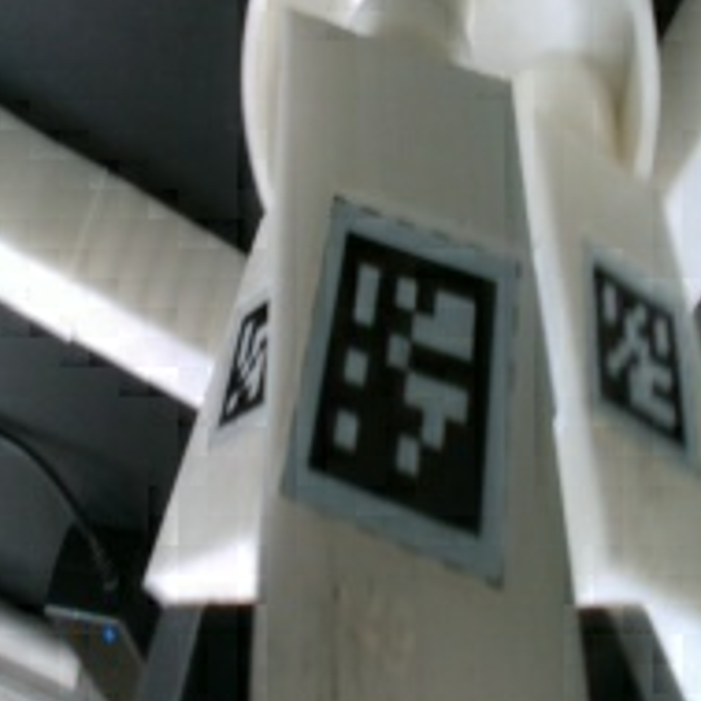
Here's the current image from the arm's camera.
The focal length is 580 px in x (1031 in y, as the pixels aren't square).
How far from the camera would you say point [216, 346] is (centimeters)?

roughly 20.6 centimetres

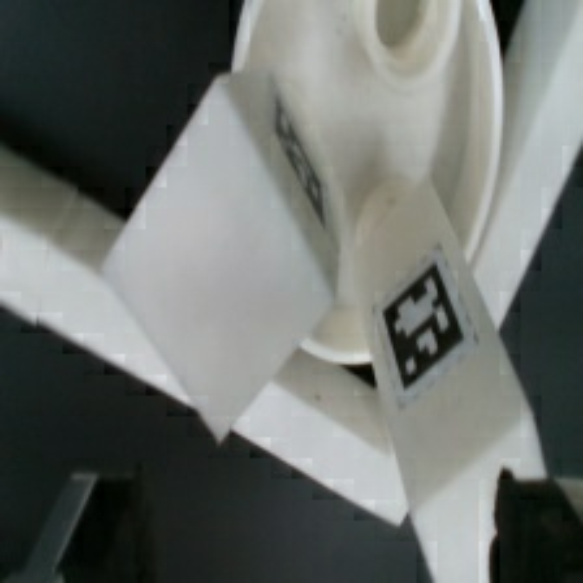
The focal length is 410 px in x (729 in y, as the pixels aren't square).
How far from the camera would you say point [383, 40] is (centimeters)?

roughly 15.9 centimetres

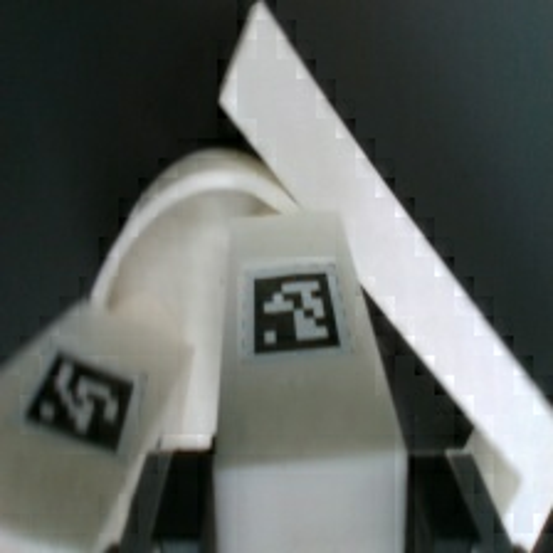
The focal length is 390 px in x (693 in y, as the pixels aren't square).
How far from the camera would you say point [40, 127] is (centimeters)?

roughly 14.0 centimetres

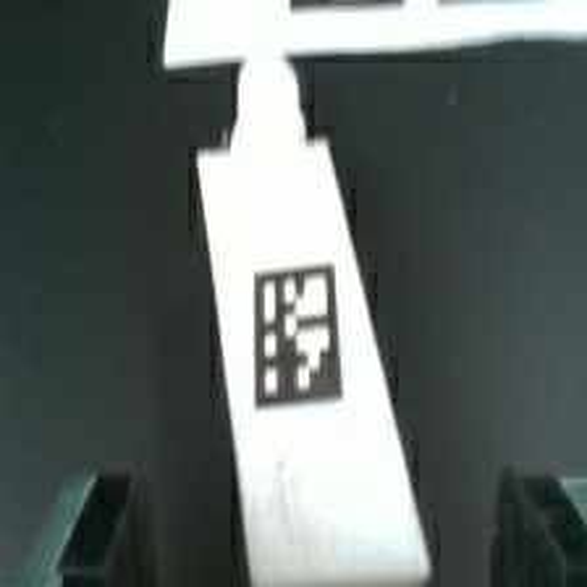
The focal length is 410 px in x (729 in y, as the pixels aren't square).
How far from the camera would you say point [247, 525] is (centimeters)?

roughly 8.4 centimetres

